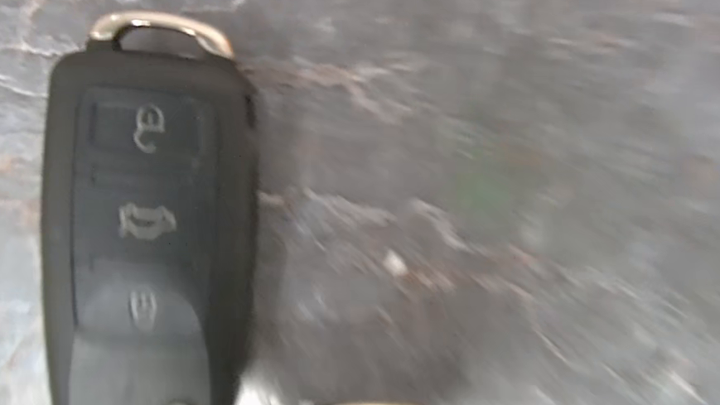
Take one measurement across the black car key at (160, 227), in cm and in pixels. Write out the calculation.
True span: about 3.4 cm
Edges: (41, 227), (255, 227)
Span in the image = 255 - 41 = 214 px
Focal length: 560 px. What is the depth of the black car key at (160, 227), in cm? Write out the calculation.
Distance from the camera = focal length * true span / span in the image = 560 * 3.4 / 214 = 8.9 cm
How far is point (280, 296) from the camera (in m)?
0.11
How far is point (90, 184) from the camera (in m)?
0.09
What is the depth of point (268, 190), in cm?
10.6
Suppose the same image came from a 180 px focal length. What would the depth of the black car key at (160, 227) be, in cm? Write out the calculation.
Distance from the camera = focal length * true span / span in the image = 180 * 3.4 / 214 = 2.9 cm
